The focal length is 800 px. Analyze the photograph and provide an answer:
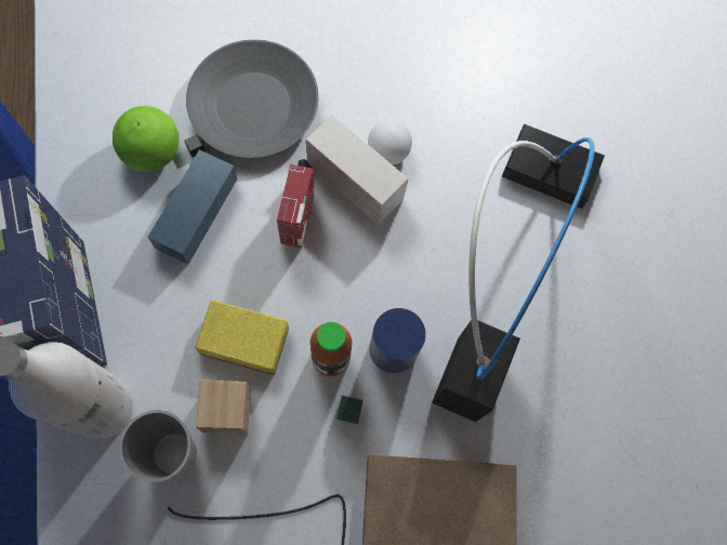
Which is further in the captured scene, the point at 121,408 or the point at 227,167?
the point at 227,167

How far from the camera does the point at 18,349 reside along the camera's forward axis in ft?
2.143

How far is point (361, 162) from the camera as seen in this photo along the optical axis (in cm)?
97.1

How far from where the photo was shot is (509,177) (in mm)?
1039

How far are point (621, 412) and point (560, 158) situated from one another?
316mm

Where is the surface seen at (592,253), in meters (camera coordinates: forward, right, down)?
(1.021, 0.287, -0.024)

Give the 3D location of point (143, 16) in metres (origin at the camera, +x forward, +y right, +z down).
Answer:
(1.096, -0.304, -0.354)

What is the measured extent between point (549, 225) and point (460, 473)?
0.337 m

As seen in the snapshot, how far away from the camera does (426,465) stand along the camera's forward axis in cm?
90.2

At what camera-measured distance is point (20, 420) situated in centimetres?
134.6

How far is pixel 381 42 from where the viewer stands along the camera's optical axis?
1.099 meters

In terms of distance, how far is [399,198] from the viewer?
1006 mm

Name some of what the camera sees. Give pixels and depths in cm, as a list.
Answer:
- cube (223, 407): 89.2 cm
- box (31, 270): 77.1 cm
- block (193, 207): 97.2 cm

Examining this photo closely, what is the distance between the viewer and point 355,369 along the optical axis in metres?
0.964

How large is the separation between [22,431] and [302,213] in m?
0.745

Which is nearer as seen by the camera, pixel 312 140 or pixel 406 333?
pixel 406 333

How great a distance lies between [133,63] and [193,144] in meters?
0.159
